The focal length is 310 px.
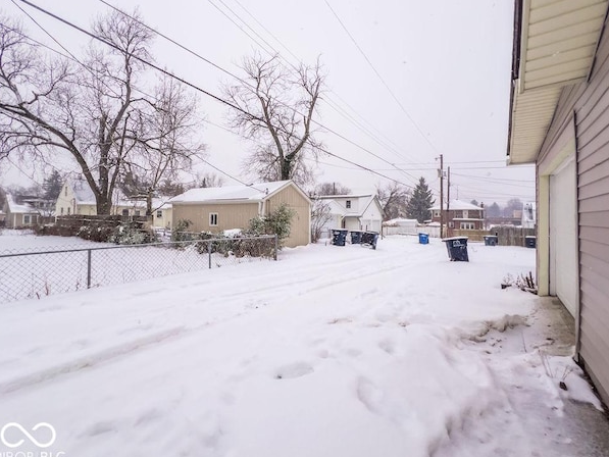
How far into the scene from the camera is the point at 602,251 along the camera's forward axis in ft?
8.70

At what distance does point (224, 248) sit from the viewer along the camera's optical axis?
11.8 m

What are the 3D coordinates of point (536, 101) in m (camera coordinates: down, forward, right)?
(-1.72, 4.27, 3.15)

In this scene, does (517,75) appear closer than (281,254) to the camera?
Yes

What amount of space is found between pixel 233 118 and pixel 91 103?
9.27 m

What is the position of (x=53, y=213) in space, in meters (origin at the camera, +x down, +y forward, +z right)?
(-2.23, 46.03, -38.47)

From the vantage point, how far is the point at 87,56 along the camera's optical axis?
19.2 metres

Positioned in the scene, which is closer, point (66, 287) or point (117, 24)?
point (66, 287)

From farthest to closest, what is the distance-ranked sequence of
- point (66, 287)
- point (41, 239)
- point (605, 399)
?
point (41, 239) → point (66, 287) → point (605, 399)

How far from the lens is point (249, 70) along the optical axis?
23403mm

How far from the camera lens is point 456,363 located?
10.1ft

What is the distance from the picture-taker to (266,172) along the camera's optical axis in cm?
2573

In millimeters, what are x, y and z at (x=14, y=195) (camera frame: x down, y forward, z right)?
(-6114, 55680, -53811)

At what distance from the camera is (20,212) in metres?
45.8

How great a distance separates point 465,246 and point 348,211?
23427 mm

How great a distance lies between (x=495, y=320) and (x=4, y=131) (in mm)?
23693

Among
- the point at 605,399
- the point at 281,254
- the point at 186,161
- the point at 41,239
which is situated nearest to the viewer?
the point at 605,399

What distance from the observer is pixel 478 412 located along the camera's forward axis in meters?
2.34

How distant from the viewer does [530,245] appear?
2011 centimetres

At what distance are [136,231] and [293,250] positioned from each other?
8.33 metres

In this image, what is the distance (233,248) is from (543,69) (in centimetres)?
1019

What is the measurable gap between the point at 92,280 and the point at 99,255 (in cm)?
569
